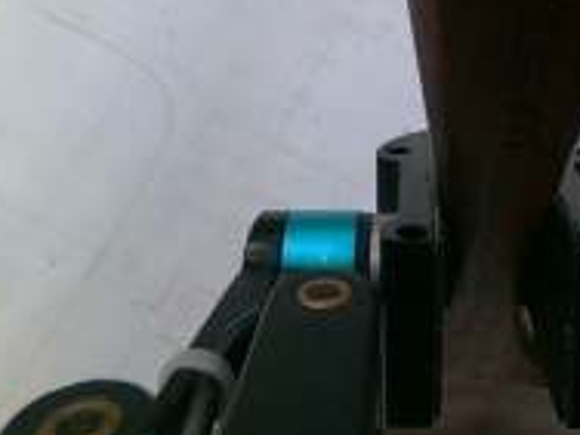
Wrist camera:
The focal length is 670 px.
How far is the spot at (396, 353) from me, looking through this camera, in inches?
3.3 in.
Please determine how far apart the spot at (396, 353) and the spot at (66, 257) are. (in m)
0.186 m.
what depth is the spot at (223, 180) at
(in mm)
253 mm.
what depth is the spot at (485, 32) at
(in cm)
5.9 cm.
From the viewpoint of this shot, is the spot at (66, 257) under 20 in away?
Yes.
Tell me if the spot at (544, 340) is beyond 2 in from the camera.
Yes.
